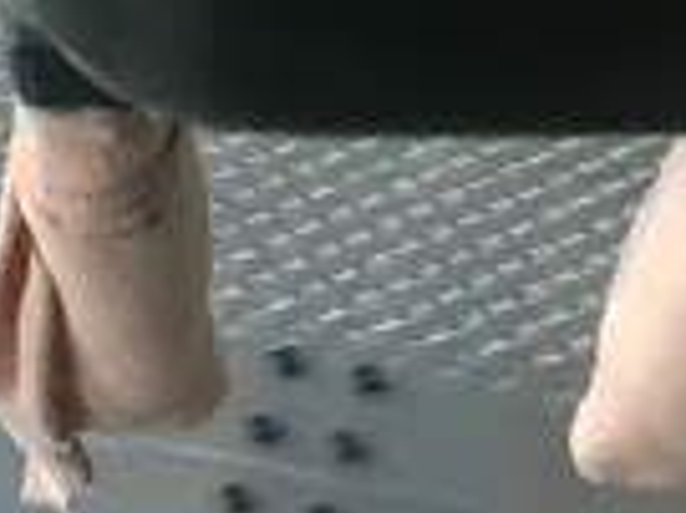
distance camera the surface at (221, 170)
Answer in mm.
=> Roughly 617mm.
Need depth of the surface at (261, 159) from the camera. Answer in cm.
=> Roughly 62cm.
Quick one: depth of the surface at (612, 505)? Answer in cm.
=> Roughly 51cm.
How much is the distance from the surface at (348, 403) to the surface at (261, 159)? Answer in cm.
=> Roughly 13cm.
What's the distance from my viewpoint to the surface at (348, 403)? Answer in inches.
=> Roughly 21in.
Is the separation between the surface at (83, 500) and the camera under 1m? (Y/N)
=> Y.
